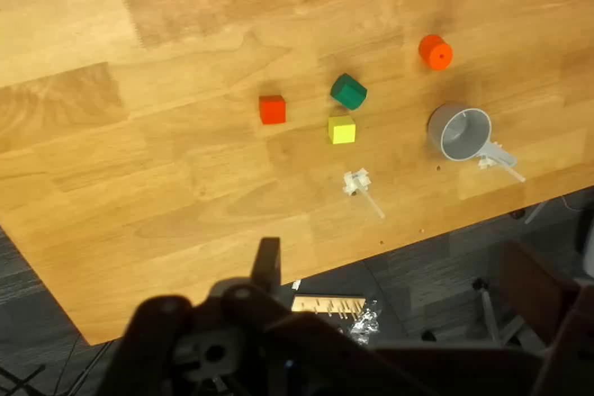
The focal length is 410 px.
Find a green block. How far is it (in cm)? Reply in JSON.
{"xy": [349, 91], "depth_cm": 57.6}
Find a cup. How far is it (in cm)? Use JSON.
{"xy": [459, 122], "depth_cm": 68.6}
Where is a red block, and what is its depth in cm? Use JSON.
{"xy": [271, 103], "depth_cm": 56.4}
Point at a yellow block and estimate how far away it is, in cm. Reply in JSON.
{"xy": [341, 125], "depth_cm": 61.0}
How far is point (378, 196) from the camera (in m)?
0.730
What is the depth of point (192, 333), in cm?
10.7
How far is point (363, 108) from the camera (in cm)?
63.7
